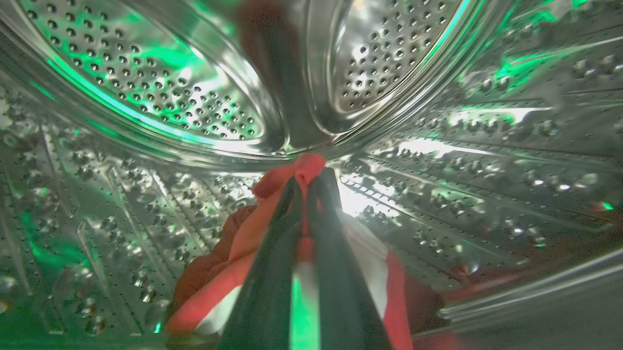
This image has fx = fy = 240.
[request] Is the surface at column 109, row 135 less than 100 millimetres from the camera? (Y/N)
[reply] N
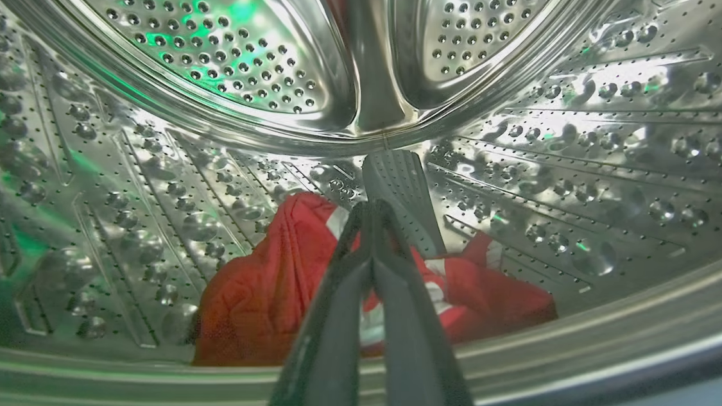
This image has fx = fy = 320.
[request] Is the surface at column 632, row 221 less than 300 millimetres from the camera? (Y/N)
[reply] Y
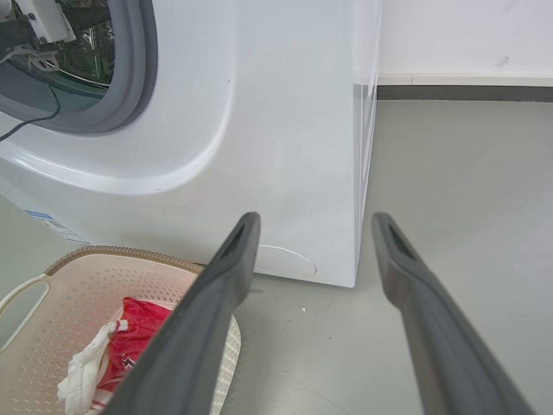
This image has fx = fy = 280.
[request] Is the dark skirting strip at column 520, row 95 less than 300 millimetres from the camera? (Y/N)
[reply] N
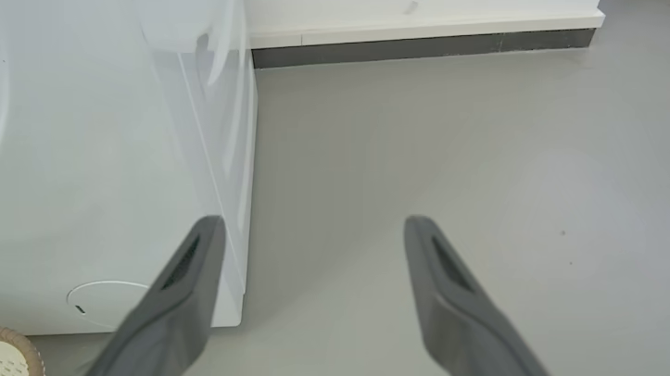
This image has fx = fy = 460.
[request] Is the surface at column 30, row 40 less than 100 millimetres from the camera? (Y/N)
[reply] N
